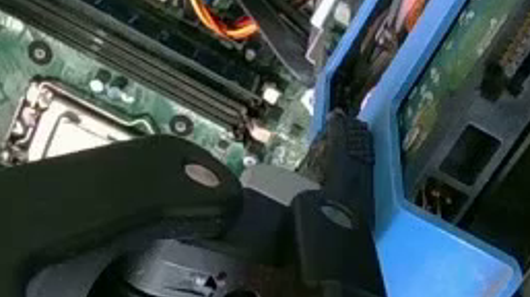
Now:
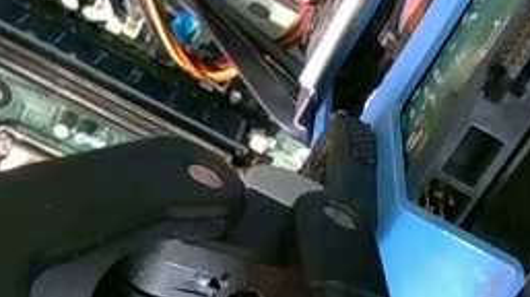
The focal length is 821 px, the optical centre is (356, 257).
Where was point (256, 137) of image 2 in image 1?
[269, 89]
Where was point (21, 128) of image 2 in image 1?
[60, 84]
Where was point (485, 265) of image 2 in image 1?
moved
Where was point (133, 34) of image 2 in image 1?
out of view
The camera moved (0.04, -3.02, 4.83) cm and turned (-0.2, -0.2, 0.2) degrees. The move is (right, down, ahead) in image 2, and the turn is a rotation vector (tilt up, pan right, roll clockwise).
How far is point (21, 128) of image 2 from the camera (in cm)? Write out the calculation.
In image 1: (60, 84)
Lens distortion: small
Without the rotation = (60, 84) rotated by (0.2, 0.2, -0.2) degrees = (62, 82)
Disparity in y = 82 - 128 = -46 px
Pixels from centre = 82 - 257 = -175 px
Depth = (focal length * move down - pixels from centre * move ahead) / disparity = (821 * (-3.02) - (-175) * 4.83) / (-46) = (-2479.42 - (-845.25)) / (-46) = -1634.17 / (-46) = 35.5 cm
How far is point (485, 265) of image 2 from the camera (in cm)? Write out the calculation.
In image 1: it moved, so can't triangulate
Depth ≈ 13.5 cm
